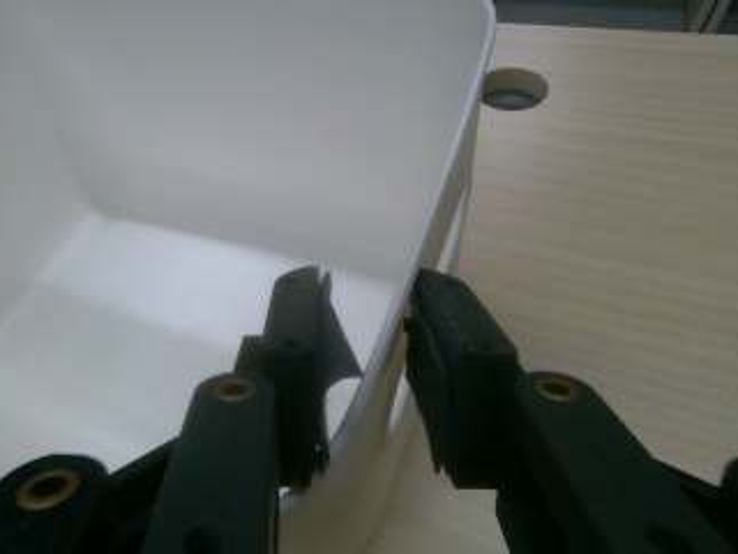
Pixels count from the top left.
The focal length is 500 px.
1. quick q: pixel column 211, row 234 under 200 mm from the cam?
No.
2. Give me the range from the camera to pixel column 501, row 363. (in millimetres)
Around 73 mm.
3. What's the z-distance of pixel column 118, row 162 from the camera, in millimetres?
Around 280 mm.
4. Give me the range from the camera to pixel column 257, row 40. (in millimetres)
Around 215 mm.
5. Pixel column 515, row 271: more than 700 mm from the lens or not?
No.
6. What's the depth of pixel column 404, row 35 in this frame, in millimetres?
Around 192 mm.
